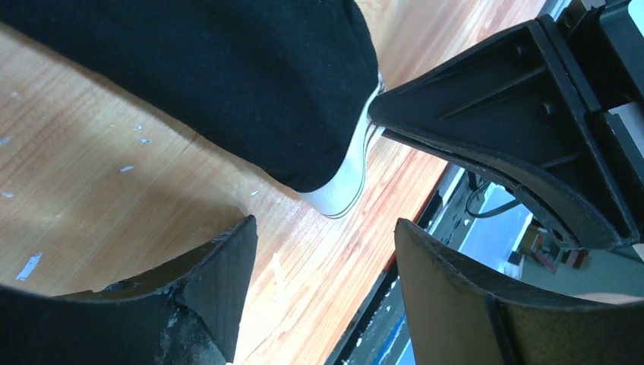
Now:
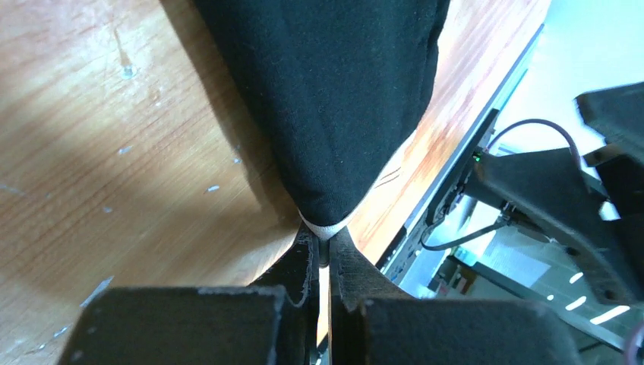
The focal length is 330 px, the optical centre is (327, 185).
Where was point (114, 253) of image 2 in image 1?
[33, 232]
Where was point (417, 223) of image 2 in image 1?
[455, 189]
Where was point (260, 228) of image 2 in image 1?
[207, 204]
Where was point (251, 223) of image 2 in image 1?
[192, 200]
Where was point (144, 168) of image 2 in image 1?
[34, 155]
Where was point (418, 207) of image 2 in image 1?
[453, 171]
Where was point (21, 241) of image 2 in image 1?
out of view
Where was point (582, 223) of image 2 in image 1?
moved
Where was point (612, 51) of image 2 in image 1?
out of view
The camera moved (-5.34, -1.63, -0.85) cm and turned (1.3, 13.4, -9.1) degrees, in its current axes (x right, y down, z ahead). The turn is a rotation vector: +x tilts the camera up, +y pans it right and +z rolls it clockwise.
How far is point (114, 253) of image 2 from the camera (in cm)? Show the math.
Match in image 1: (33, 232)
Lens distortion: small
Corrected for the turn = (33, 232) rotated by (-1.3, -13.4, 9.1) degrees = (-153, 186)
Parallax in x = -153 - 114 = -267 px
Pixels from centre = -153 - 327 = -480 px
Depth = (focal length * move right - pixels from centre * move ahead) / parallax = (330 * (-5.34) - (-480) * (-0.85)) / (-267) = (-1762.2 - 408) / (-267) = -2170.2 / (-267) = 8.1 cm
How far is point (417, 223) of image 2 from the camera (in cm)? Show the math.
Match in image 1: (455, 189)
Lens distortion: small
Corrected for the turn = (455, 189) rotated by (-1.3, -13.4, 9.1) degrees = (370, 209)
Parallax in x = 370 - 417 = -47 px
Pixels from centre = 370 - 327 = 43 px
Depth = (focal length * move right - pixels from centre * move ahead) / parallax = (330 * (-5.34) - 43 * (-0.85)) / (-47) = (-1762.2 - (-36.55)) / (-47) = -1725.65 / (-47) = 36.7 cm
